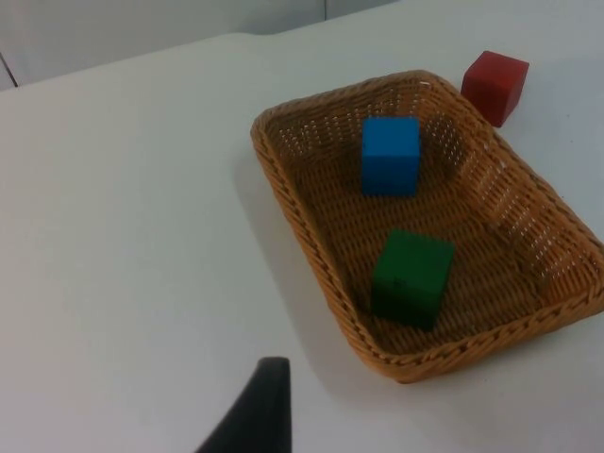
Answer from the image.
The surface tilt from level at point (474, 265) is 0°.
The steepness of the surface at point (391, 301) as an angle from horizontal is 89°.
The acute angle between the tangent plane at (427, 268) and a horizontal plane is 1°.
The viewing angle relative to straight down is 42°.
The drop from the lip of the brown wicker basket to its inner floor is 0.055 m.
